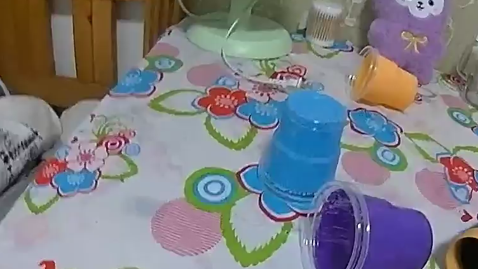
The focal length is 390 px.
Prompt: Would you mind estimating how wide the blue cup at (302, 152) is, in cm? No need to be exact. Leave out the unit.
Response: 6

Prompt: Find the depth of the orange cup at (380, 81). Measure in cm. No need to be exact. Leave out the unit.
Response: 48

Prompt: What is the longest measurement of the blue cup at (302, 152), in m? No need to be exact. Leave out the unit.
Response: 0.10

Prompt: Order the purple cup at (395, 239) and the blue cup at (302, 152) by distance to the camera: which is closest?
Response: purple cup

